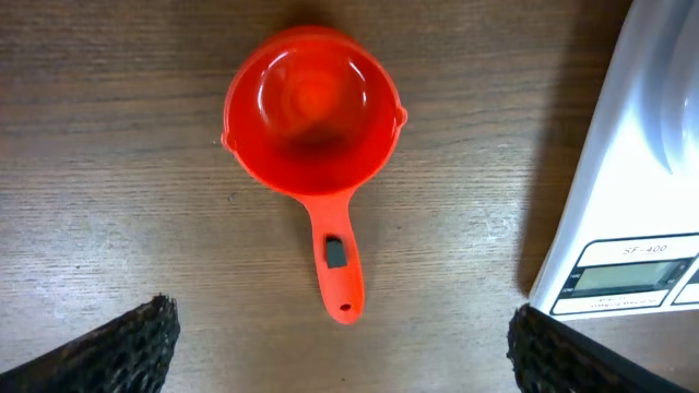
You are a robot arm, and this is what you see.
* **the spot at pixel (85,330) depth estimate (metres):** 0.186
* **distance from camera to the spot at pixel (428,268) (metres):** 0.189
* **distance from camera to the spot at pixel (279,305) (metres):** 0.190
